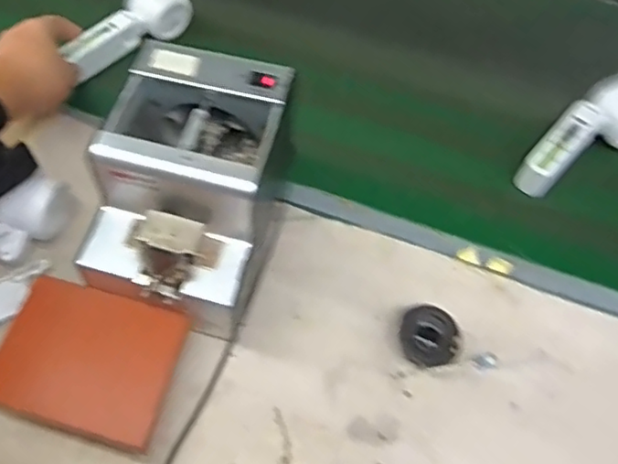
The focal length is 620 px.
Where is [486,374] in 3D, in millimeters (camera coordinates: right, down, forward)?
(135, 109, 526)

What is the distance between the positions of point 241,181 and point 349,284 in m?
0.16

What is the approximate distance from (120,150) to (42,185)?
13.1 cm

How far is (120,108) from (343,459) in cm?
30.9

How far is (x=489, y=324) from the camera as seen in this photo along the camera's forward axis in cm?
54.2

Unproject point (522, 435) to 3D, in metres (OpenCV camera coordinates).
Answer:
(0.154, 0.147, 0.506)

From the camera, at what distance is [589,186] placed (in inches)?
27.63

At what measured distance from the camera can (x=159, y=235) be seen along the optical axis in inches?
17.40

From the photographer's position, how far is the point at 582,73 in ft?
2.54

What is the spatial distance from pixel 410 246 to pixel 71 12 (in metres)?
0.60

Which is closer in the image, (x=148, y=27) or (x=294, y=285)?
(x=294, y=285)

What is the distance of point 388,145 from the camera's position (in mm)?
735

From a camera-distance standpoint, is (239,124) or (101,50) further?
(101,50)

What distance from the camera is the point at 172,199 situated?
45.1cm

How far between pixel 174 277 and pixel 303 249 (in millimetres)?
134

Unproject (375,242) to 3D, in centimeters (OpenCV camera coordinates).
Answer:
(5.3, 0.7, 55.8)

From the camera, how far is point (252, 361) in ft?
1.68

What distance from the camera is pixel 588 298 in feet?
1.84

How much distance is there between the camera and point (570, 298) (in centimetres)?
55.0

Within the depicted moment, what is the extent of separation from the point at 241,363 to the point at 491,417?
19.4 centimetres
